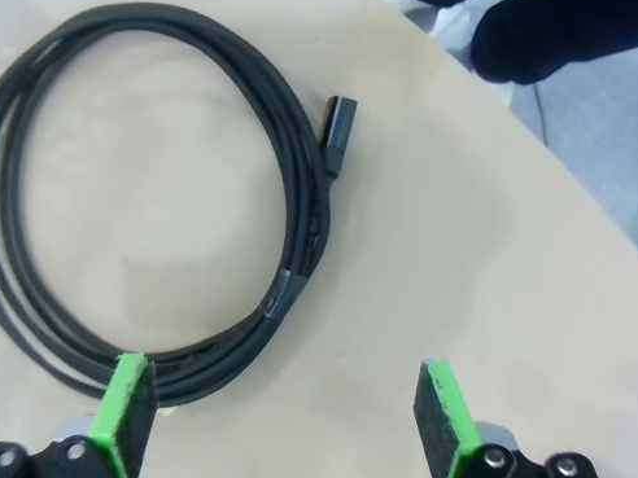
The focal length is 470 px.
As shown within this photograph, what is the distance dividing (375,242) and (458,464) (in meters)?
0.120

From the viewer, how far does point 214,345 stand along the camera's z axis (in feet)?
0.647

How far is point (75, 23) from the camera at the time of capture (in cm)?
16.0

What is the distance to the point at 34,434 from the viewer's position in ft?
0.689

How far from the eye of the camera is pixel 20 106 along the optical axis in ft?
0.565

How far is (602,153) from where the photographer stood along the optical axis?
1056mm

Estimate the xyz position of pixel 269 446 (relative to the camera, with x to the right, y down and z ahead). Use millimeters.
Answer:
(-25, 101, 216)

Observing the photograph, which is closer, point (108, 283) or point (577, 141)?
point (108, 283)

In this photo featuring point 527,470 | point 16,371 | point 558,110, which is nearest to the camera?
point 527,470

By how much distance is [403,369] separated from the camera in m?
0.212

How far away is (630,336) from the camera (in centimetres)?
21.7

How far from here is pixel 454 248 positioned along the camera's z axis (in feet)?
0.666

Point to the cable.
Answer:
[315, 198]

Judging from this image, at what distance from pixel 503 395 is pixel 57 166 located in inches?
9.44

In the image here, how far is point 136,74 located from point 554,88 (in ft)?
3.629

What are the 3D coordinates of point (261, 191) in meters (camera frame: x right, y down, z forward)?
(-0.024, -0.020, 0.195)

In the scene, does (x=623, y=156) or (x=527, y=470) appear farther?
(x=623, y=156)

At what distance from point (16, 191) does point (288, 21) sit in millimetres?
142
